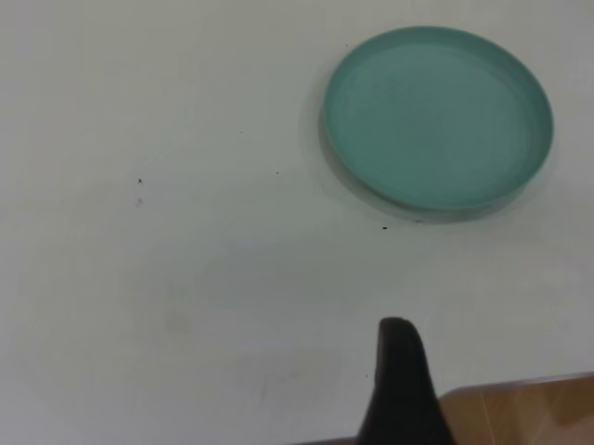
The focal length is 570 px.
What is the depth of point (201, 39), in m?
0.563
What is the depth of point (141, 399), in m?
0.403
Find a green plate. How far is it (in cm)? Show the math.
Location: (438, 118)
Opposite edges: (324, 118), (551, 118)
Size in the image = 551 - 324 = 227 px
Physical size ≈ 20.3 cm
Depth = focal length · physical size / size in the image = 570 · 20.3 / 227 = 51.0 cm
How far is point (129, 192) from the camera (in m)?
0.481
